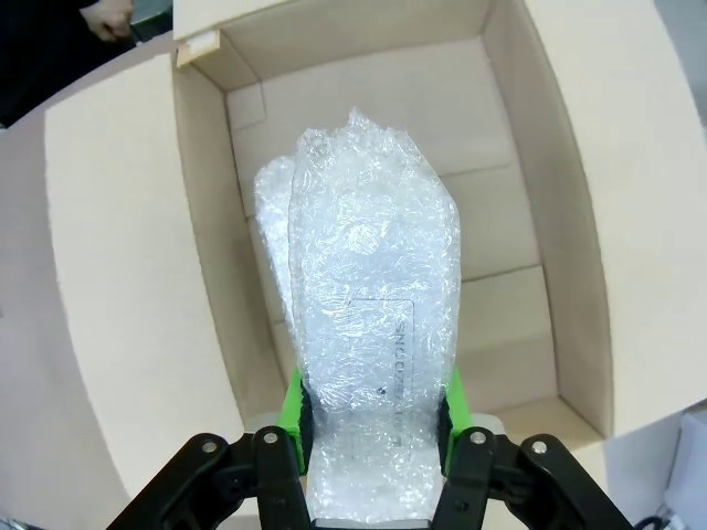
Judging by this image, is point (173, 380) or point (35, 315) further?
point (35, 315)

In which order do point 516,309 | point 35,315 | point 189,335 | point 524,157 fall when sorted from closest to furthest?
point 189,335
point 524,157
point 516,309
point 35,315

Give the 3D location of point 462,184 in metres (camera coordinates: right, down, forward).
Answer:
(0.092, -0.075, 0.326)

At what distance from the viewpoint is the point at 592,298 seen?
24.5 cm

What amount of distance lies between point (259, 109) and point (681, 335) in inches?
15.34

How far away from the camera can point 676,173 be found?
8.28 inches

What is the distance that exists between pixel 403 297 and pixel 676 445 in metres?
1.873

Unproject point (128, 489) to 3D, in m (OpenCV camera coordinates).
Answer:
(-0.176, 0.169, 0.248)

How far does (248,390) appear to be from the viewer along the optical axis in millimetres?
268

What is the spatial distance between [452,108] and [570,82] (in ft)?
0.398

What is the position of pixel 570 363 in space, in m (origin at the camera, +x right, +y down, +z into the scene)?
(0.183, 0.076, 0.299)

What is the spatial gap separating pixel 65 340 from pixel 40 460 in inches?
8.90

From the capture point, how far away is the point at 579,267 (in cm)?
25.9

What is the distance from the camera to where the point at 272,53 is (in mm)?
287

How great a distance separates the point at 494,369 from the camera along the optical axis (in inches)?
13.22

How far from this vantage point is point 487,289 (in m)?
0.330

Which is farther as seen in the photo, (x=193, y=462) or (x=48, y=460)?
(x=48, y=460)

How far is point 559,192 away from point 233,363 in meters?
0.260

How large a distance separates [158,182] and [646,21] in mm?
377

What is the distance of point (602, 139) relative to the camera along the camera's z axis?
216 mm

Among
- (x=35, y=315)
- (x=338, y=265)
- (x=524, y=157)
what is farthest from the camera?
(x=35, y=315)

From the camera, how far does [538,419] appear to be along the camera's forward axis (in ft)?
0.996

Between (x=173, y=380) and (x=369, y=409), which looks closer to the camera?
(x=369, y=409)
